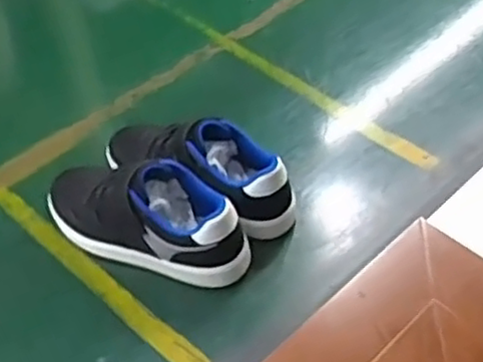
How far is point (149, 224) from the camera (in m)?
0.631
